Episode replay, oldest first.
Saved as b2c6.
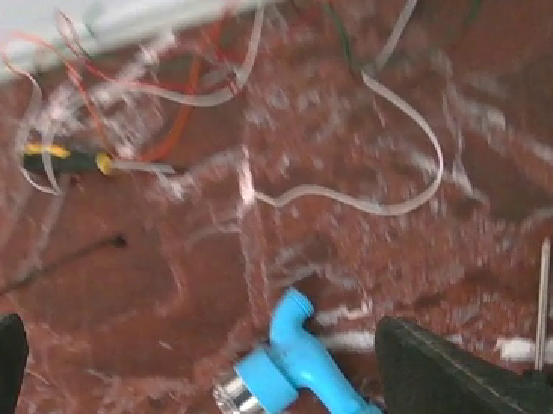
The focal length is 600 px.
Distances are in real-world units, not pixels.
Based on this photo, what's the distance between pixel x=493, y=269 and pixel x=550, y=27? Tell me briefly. Estimated: 6.3 inches.
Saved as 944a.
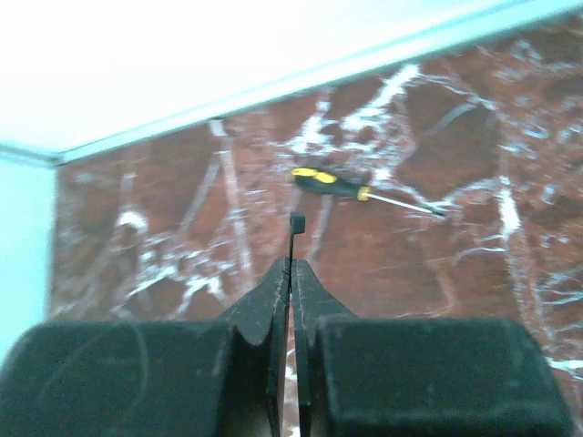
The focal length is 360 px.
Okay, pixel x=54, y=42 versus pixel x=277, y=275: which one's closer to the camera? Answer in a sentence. It's pixel x=277, y=275.
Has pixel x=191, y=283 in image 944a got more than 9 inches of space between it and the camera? yes
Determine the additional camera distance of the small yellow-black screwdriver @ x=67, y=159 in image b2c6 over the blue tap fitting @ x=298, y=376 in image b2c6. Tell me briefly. 5.0 inches.
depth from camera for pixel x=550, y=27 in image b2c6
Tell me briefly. 15.6 inches.
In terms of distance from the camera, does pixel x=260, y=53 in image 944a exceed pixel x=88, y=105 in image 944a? no
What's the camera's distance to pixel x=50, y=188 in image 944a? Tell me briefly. Approximately 26.0 inches.
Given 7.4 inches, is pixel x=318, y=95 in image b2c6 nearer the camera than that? no
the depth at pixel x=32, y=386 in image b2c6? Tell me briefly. Somewhere near 16.8 inches.
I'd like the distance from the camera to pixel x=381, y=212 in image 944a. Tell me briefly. Depth: 13.7 inches.
